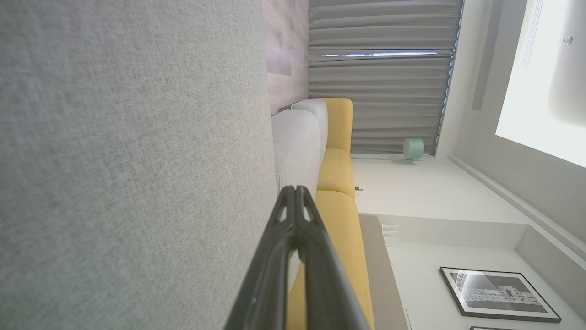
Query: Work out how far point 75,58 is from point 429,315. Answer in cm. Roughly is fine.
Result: 188
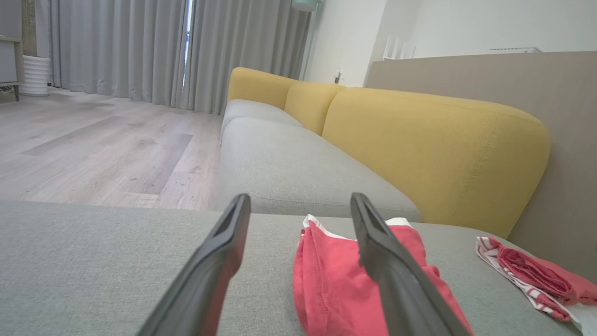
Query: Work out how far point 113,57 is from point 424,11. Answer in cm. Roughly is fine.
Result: 324
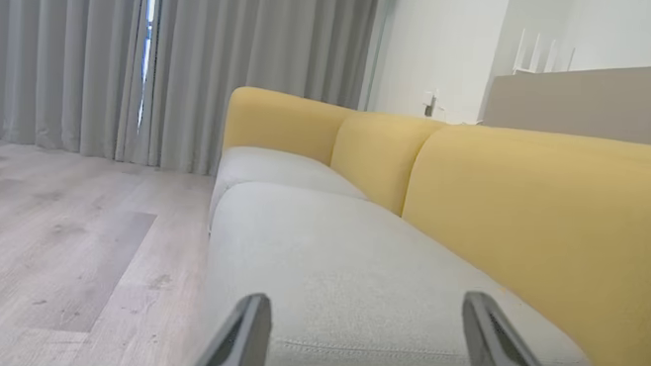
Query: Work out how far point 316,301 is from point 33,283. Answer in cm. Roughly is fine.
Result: 103
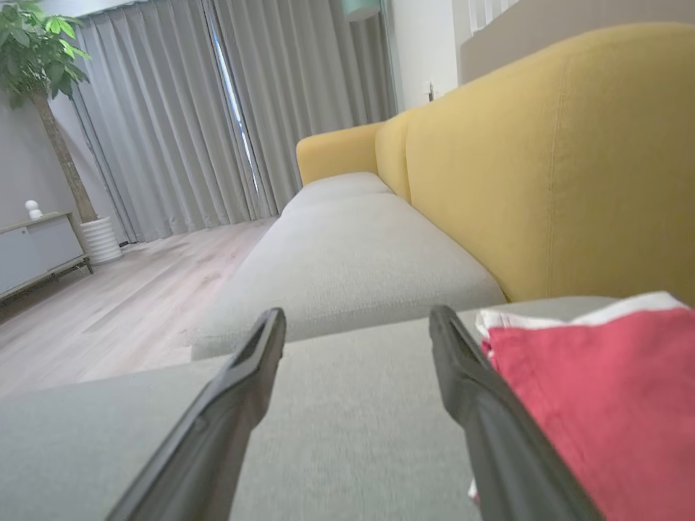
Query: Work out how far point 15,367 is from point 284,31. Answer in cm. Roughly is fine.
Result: 315
